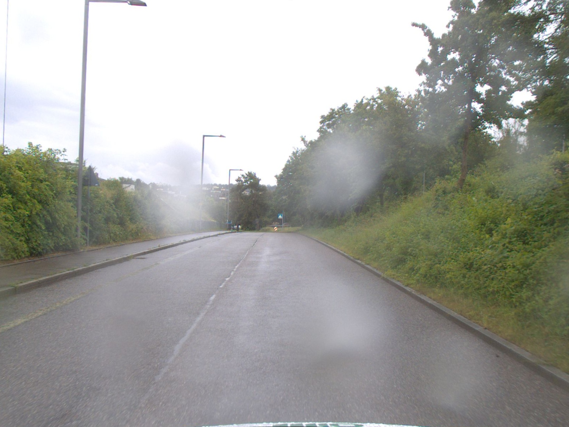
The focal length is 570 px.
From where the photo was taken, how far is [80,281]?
1267cm

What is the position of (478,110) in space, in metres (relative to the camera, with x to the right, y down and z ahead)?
(7.39, -3.72, 21.79)

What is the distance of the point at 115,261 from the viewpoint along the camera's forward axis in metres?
17.6

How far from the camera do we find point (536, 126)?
7719 millimetres

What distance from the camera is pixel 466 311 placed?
27.8 ft

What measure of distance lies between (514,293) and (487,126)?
46.6ft

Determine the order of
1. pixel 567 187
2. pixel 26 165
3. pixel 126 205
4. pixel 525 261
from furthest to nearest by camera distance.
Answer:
pixel 126 205, pixel 26 165, pixel 567 187, pixel 525 261

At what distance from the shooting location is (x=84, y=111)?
63.0ft

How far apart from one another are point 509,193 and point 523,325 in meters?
6.96

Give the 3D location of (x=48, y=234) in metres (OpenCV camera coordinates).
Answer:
(-6.86, 0.59, 16.74)

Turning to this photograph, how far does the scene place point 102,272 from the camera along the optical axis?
1453cm

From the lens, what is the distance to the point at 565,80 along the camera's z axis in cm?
811

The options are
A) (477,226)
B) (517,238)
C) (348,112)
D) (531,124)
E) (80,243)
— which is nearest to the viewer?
(531,124)

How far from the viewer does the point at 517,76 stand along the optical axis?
8840 millimetres

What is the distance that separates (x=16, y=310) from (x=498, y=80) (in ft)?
56.0

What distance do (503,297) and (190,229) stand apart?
40.1 m

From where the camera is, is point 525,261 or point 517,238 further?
point 517,238

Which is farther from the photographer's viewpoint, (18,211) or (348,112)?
(348,112)

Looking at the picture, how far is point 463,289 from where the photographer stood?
9.78m

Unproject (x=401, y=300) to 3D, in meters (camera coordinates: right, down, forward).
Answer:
(2.12, 1.49, 10.39)

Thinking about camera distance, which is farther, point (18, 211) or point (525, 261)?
point (18, 211)

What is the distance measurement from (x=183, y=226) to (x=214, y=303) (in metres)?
33.5

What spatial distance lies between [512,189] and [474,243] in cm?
342
